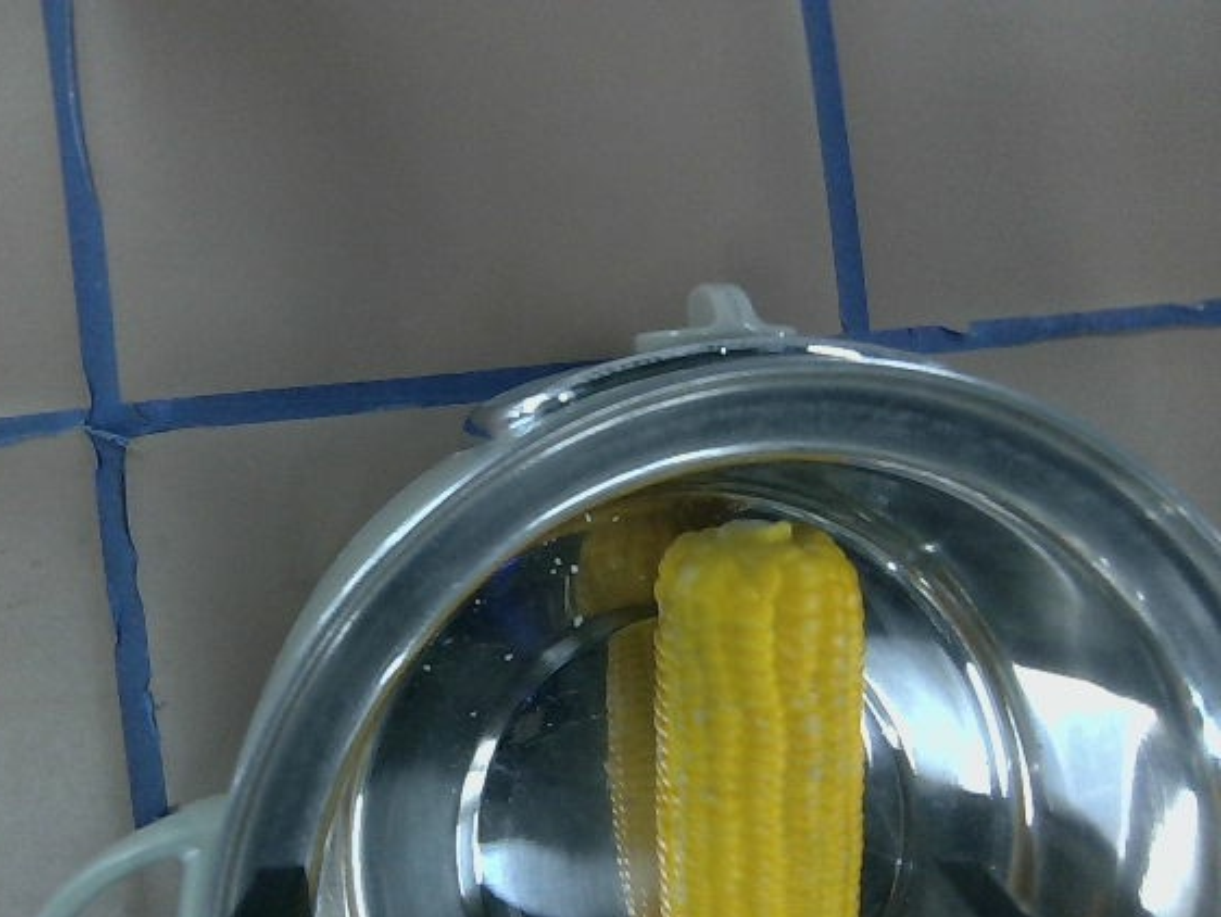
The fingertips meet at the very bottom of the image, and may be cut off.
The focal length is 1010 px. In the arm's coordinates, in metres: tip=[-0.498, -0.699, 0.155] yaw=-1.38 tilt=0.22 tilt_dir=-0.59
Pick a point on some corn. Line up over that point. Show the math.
Corn: at (759, 624)
Spot straight below the gripper: (511, 751)
Offset right in the picture: about 0.050 m
Offset up in the picture: about 0.037 m
Picture right, in the arm's axes = (cos(yaw), sin(yaw)) = (cos(-1.38), sin(-1.38)) = (0.190, -0.982)
Picture up, in the arm's axes = (-sin(yaw), cos(yaw)) = (0.982, 0.190)
Move = offset right * picture right + offset up * picture up = 0.050 * (0.190, -0.982) + 0.037 * (0.982, 0.190) = (0.046, -0.042) m
New position = tip + move = (-0.498, -0.699) + (0.046, -0.042) = (-0.452, -0.741) m
Length of the move = sqrt(0.046^2 + (-0.042)^2) = 0.062 m
Lined up to begin with (within 0.02 m)? 0.062 >= 0.02, so no
